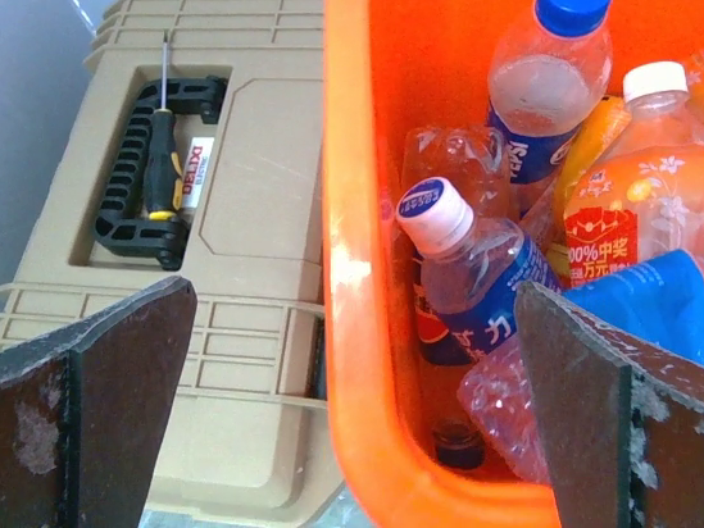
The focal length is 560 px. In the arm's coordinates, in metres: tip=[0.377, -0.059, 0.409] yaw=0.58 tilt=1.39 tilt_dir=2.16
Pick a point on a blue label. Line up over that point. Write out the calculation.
Blue label: pixel (480, 326)
Going straight down, the gripper lands at: (357, 306)
Offset right in the picture ≈ 0.049 m
Offset up in the picture ≈ 0.025 m (as if seen from straight overhead; perspective puts the point's pixel below the landing spot)
Picture right, in the arm's axes = (cos(yaw), sin(yaw)) = (cos(0.58), sin(0.58)) = (0.836, 0.548)
Picture up, in the arm's axes = (-sin(yaw), cos(yaw)) = (-0.548, 0.836)
Move = offset right · picture right + offset up · picture up = 0.049 · (0.836, 0.548) + 0.025 · (-0.548, 0.836) = (0.027, 0.048) m
New position = tip + move = (0.377, -0.059) + (0.027, 0.048) = (0.404, -0.011) m
Distance to move = √(0.027² + 0.048²) = 0.055 m
Lined up to begin with (within 0.02 m)? 0.055 ≥ 0.02, so no
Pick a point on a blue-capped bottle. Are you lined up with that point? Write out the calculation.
Blue-capped bottle: pixel (552, 53)
Going straight down, the gripper lands at: (357, 306)
Offset right in the picture ≈ 0.085 m
Offset up in the picture ≈ 0.138 m
Picture right, in the arm's axes = (cos(yaw), sin(yaw)) = (cos(0.58), sin(0.58)) = (0.836, 0.548)
Picture up, in the arm's axes = (-sin(yaw), cos(yaw)) = (-0.548, 0.836)
Move = offset right · picture right + offset up · picture up = 0.085 · (0.836, 0.548) + 0.138 · (-0.548, 0.836) = (-0.005, 0.162) m
New position = tip + move = (0.377, -0.059) + (-0.005, 0.162) = (0.372, 0.103) m
Distance to move = √((-0.005)² + 0.162²) = 0.162 m
Lined up (within 0.02 m)? 0.162 ≥ 0.02, so no
